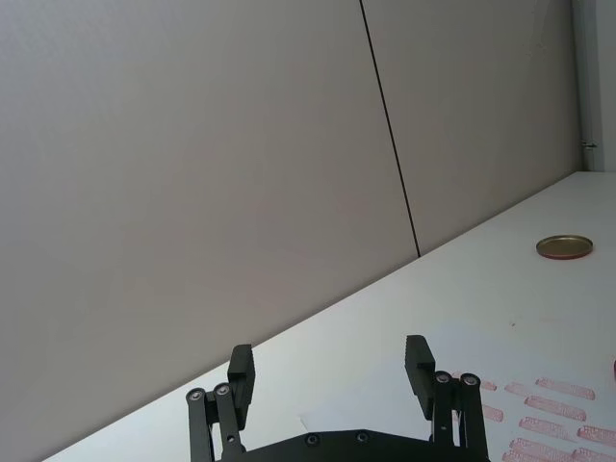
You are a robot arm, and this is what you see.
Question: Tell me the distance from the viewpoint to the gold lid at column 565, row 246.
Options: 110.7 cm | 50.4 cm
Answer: 50.4 cm

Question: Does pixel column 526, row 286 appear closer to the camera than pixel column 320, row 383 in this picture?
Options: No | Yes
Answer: No

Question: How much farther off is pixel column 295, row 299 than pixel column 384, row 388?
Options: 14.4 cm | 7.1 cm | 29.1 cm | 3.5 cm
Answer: 14.4 cm

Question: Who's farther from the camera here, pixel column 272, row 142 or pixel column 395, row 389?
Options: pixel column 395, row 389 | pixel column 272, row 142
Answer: pixel column 272, row 142

